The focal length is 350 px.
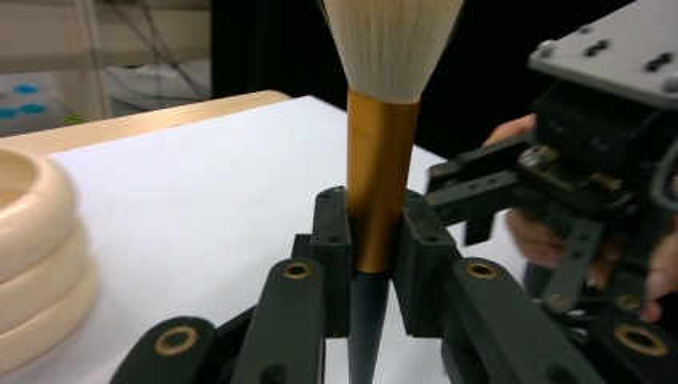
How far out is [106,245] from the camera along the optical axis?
1.336 ft

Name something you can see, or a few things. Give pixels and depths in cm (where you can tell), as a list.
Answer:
- gold ferrule [381, 184]: 8.4 cm
- holder [32, 240]

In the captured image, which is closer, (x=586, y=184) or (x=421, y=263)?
(x=421, y=263)

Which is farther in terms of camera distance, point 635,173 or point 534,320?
point 635,173

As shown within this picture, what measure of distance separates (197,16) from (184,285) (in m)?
1.468

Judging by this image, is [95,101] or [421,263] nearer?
[421,263]

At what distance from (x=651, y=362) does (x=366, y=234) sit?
0.190 ft

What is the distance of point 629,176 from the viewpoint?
0.158 metres

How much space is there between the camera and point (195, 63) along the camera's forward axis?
151.9cm

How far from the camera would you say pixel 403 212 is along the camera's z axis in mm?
93

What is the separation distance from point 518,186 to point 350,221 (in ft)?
0.481

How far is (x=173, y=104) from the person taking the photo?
1515mm

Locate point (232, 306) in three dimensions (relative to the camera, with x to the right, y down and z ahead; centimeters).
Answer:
(-9.6, 10.3, 31.1)

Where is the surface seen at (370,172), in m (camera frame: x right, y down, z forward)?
(0.008, -0.005, 0.083)

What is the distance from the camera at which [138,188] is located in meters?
0.517

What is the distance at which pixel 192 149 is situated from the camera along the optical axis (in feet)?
2.057

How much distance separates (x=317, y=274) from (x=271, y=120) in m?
0.662

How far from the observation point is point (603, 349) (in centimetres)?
5.5
